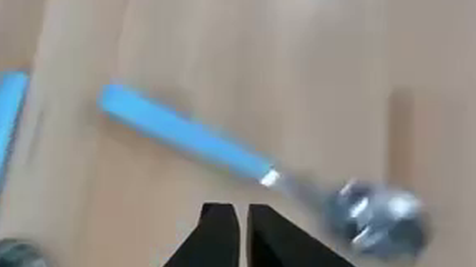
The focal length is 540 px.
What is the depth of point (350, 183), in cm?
23.0
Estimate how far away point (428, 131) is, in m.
0.23
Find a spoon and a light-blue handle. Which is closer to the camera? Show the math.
Spoon: pixel (374, 216), depth ≈ 21.2 cm
Light-blue handle: pixel (148, 116), depth ≈ 25.2 cm
Compare the depths: 21.2 < 25.2
Answer: spoon
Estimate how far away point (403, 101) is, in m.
0.24
